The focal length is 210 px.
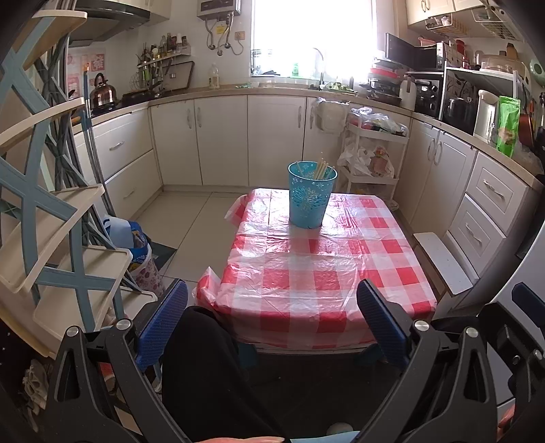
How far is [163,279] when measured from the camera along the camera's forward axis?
93.4 cm

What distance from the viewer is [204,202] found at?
1.500 m

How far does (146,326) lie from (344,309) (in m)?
0.387

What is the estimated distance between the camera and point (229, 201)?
1.520 meters

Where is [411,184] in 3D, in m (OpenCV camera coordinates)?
(0.944, -0.252, 1.168)

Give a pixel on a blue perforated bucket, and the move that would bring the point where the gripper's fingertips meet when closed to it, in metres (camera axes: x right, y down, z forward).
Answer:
(311, 198), offset (0.103, -0.095, 0.396)

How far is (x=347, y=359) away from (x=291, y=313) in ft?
1.653

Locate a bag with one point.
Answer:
(136,245)

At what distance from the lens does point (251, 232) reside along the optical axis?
22.39 inches

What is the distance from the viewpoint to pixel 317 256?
1.661ft

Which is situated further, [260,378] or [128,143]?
[128,143]

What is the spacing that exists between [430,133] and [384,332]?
52.98 inches

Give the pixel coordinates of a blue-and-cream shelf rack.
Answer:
(51, 204)

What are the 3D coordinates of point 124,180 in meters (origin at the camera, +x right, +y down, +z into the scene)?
(-0.943, -0.265, 1.091)

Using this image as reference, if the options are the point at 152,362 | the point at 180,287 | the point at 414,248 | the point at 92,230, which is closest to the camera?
the point at 152,362

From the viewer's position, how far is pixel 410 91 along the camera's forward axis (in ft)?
3.428

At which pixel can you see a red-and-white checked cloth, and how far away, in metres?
[320,273], 0.461 metres

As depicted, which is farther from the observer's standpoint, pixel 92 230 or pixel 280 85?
pixel 280 85

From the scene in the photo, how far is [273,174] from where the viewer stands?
1480 mm

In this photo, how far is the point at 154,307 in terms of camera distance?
0.270 ft

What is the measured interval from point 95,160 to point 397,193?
1.799 m
